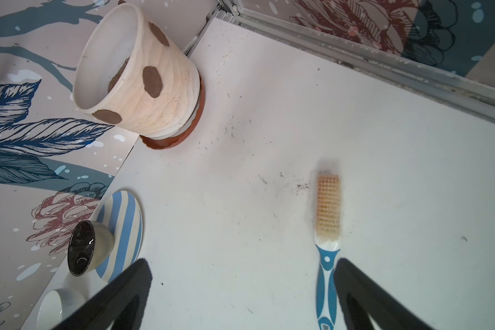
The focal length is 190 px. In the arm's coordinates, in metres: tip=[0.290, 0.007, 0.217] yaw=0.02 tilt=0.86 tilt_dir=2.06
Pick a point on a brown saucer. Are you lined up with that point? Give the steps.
Brown saucer: at (156, 144)
Spot straight below the gripper: (309, 236)
Error right in the picture ≈ -0.337 m
Error up in the picture ≈ 0.183 m
Picture right, in the arm's axes = (cos(yaw), sin(yaw)) = (cos(0.02), sin(0.02)) = (1.000, 0.020)
Picture up, in the arm's axes = (-sin(yaw), cos(yaw)) = (-0.020, 1.000)
Move = error right · picture right + error up · picture up = -0.337 · (1.000, 0.020) + 0.183 · (-0.020, 1.000) = (-0.341, 0.176) m
Goal = tip + move = (0.290, 0.007) + (-0.341, 0.176) = (-0.051, 0.183) m
Length of the move = √((-0.341)² + 0.176²) = 0.384 m
Lined up (within 0.02 m)? 0.384 ≥ 0.02, so no
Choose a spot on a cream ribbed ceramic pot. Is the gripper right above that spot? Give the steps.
Cream ribbed ceramic pot: at (149, 104)
Spot straight below the gripper: (309, 236)
Error right in the picture ≈ -0.233 m
Error up in the picture ≈ 0.202 m
Picture right, in the arm's axes = (cos(yaw), sin(yaw)) = (cos(0.02), sin(0.02)) = (1.000, 0.020)
Picture up, in the arm's axes = (-sin(yaw), cos(yaw)) = (-0.020, 1.000)
Move = error right · picture right + error up · picture up = -0.233 · (1.000, 0.020) + 0.202 · (-0.020, 1.000) = (-0.237, 0.197) m
Goal = tip + move = (0.290, 0.007) + (-0.237, 0.197) = (0.053, 0.204) m
Length of the move = √((-0.237)² + 0.197²) = 0.308 m
Lined up (within 0.02 m)? 0.308 ≥ 0.02, so no
